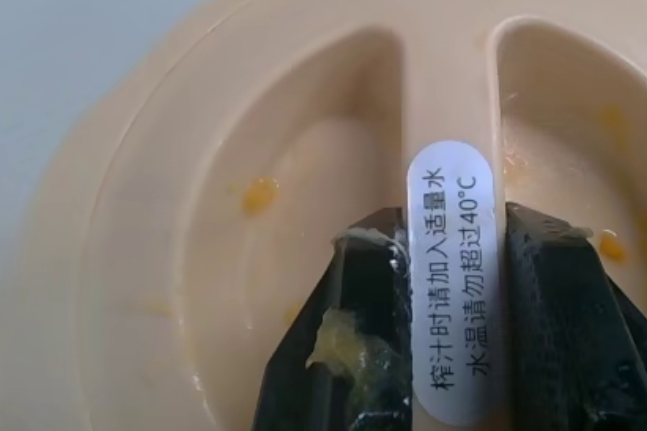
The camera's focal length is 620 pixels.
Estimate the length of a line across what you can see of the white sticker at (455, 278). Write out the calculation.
Actual size ≈ 4.2 cm
Edges: (451, 141), (461, 424)
Size in pixels = √((461 - 451)² + (424 - 141)²) = 283 px
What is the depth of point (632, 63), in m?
0.111
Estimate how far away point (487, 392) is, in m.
0.083
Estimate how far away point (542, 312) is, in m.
0.072
